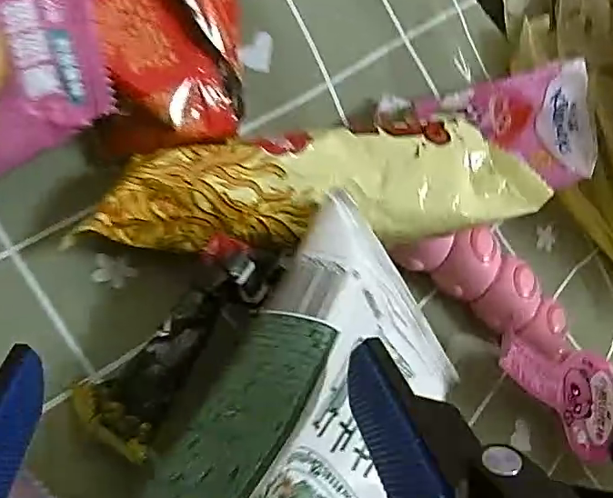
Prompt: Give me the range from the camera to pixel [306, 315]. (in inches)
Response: 5.5 inches.

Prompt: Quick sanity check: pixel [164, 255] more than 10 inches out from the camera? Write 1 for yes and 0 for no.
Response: 0

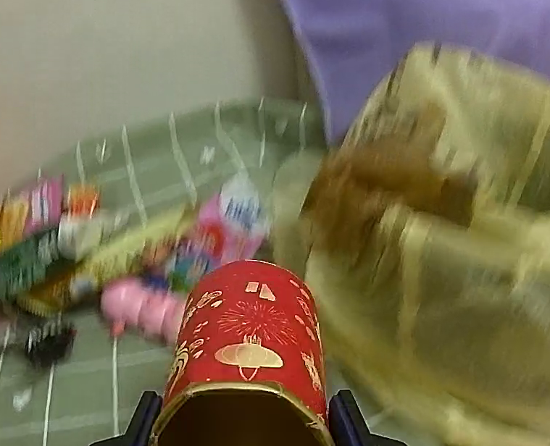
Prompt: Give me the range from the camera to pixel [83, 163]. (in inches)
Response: 15.1 inches.

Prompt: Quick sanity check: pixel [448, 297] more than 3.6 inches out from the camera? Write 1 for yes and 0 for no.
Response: 1

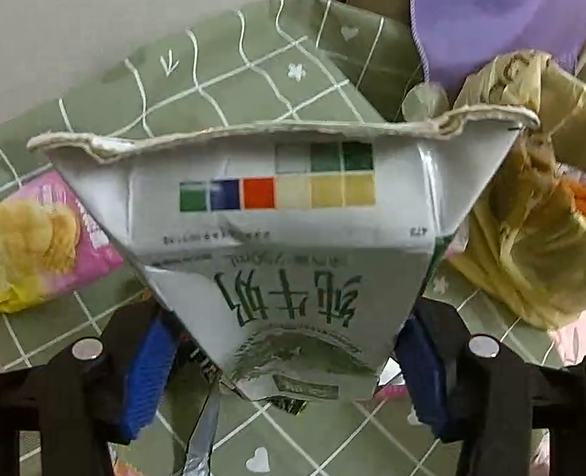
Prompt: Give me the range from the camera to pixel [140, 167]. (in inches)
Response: 2.6 inches.

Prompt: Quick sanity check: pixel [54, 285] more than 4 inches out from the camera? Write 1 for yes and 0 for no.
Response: 1

